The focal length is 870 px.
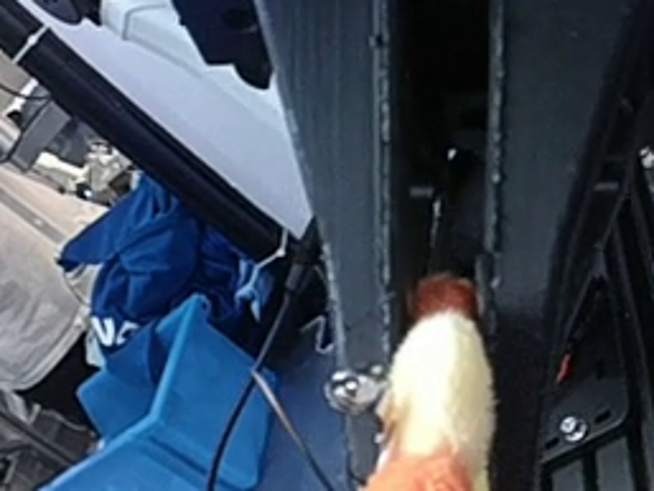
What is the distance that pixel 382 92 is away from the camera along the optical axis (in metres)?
0.102

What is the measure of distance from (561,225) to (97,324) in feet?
2.516

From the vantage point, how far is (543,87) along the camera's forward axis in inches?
3.81

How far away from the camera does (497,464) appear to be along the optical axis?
0.096 metres

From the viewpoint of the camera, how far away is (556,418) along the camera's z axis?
0.475 metres

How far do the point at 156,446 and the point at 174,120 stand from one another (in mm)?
271

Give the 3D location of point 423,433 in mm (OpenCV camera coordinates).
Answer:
(9, 19, 84)

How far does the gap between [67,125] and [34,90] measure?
0.060 m

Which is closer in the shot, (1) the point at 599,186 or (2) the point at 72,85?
(1) the point at 599,186

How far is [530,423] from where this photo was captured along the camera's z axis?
96 millimetres

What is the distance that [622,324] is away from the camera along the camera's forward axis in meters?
0.482

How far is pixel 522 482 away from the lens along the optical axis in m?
0.096

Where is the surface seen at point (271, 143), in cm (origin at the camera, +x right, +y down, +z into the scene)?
(-4.8, -8.6, 73.5)

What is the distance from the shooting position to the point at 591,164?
0.096m

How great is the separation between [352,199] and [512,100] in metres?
0.022

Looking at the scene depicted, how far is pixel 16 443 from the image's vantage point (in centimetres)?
343.0

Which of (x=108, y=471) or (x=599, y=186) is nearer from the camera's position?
(x=599, y=186)

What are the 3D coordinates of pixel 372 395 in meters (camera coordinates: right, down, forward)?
(0.005, 0.016, 0.094)

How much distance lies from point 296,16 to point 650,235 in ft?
1.540

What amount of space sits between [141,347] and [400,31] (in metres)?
0.722

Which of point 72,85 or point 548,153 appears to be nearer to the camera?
point 548,153
